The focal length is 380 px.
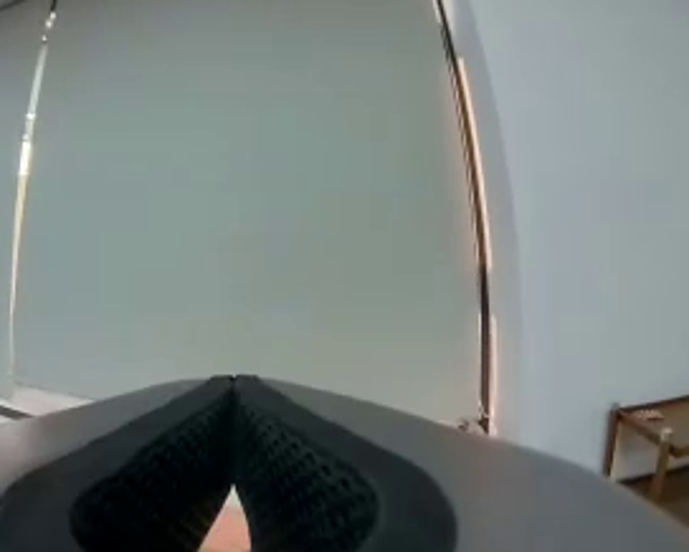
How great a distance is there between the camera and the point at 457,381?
4.092 feet

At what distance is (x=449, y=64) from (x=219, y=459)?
1.43 metres

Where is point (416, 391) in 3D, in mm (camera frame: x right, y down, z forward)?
(229, 358, 1244)

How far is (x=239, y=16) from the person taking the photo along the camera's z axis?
122.1cm

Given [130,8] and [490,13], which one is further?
[130,8]

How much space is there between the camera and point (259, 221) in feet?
4.03

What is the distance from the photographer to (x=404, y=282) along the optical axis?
48.83 inches

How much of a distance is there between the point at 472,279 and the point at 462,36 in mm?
792

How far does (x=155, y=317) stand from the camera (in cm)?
122.8

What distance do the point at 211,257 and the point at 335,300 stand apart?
0.43 metres

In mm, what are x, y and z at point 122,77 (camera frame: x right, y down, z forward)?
(-870, -789, 1217)

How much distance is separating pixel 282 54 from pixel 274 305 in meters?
0.89

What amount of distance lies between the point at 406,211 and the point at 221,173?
2.067 ft

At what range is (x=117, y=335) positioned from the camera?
4.024ft

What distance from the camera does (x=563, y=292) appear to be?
3.349ft

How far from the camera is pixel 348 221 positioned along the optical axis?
48.56 inches

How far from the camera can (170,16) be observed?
3.987 feet

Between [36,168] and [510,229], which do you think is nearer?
[510,229]

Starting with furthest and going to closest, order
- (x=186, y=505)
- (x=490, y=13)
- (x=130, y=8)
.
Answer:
(x=130, y=8), (x=490, y=13), (x=186, y=505)

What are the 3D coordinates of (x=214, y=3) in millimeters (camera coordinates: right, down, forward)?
(-476, -1087, 1218)

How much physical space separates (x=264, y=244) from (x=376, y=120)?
0.56 meters

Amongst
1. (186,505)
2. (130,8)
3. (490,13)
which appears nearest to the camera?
(186,505)

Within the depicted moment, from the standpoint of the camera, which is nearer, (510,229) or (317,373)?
(510,229)
